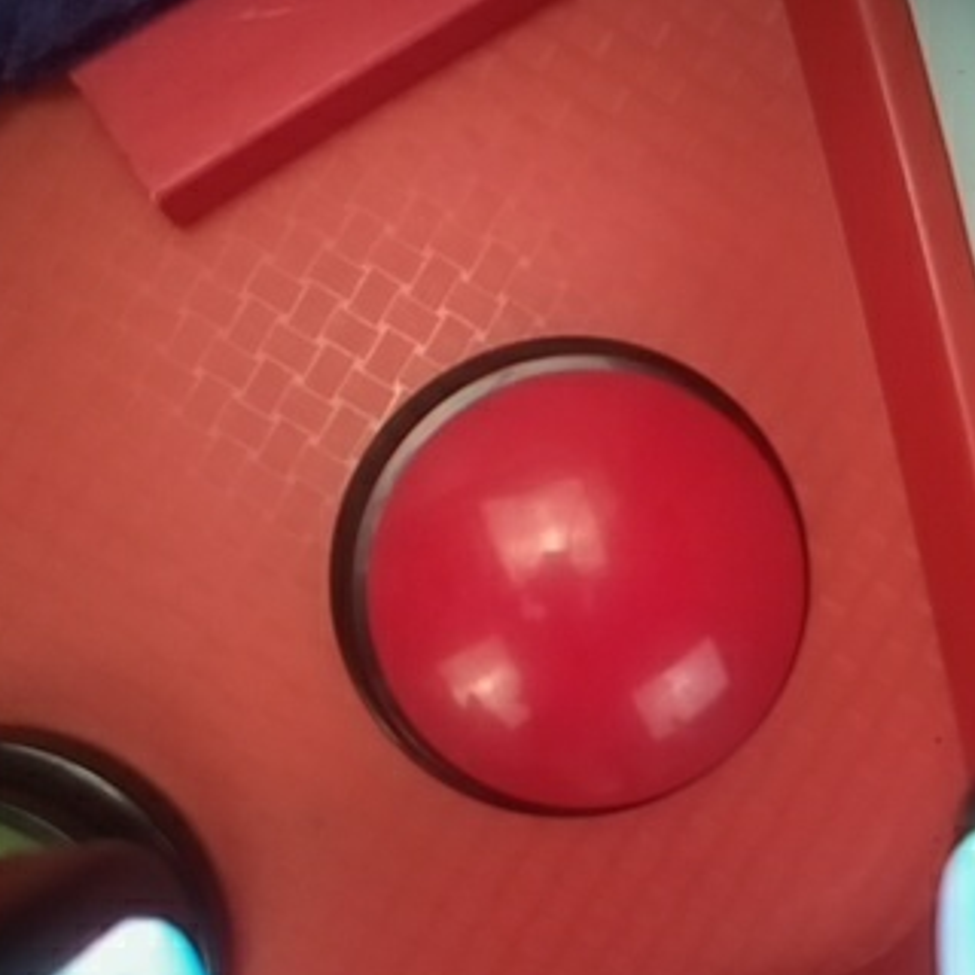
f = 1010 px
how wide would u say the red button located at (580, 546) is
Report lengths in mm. 73 mm
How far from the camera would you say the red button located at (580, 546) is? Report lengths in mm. 154 mm
